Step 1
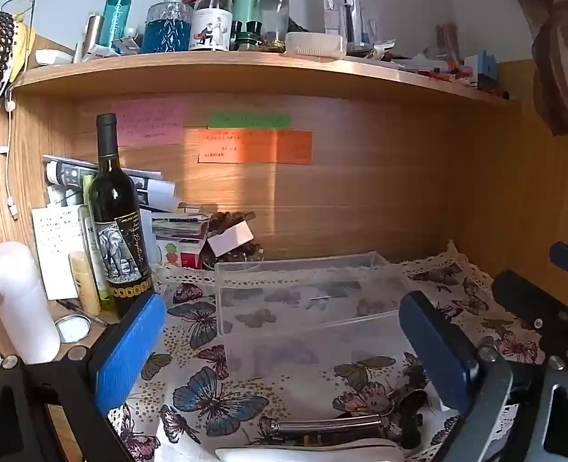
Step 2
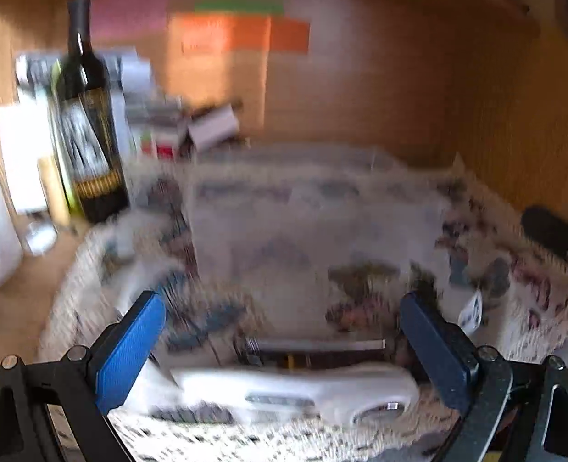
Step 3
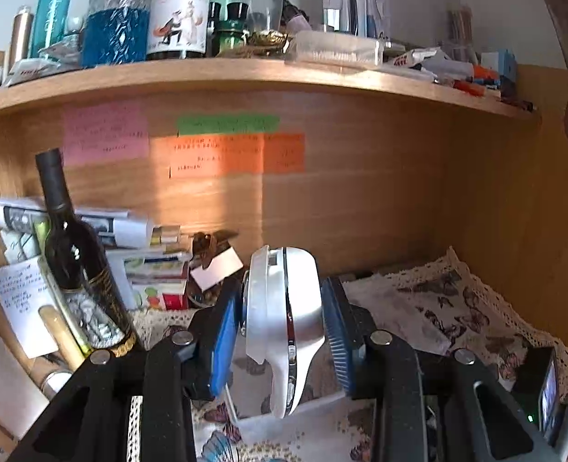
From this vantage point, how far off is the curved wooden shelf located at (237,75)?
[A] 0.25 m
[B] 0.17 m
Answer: [B] 0.17 m
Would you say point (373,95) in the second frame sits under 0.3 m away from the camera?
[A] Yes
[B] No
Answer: [B] No
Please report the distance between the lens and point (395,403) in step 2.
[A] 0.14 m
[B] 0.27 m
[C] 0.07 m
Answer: [A] 0.14 m
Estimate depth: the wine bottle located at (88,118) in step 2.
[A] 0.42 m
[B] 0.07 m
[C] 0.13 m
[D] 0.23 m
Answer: [D] 0.23 m
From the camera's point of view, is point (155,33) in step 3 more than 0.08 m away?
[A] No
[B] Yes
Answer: [B] Yes
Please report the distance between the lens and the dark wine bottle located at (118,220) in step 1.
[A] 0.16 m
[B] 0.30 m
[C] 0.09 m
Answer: [B] 0.30 m
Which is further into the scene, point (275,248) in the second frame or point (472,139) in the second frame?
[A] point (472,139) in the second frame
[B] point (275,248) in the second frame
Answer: [A] point (472,139) in the second frame
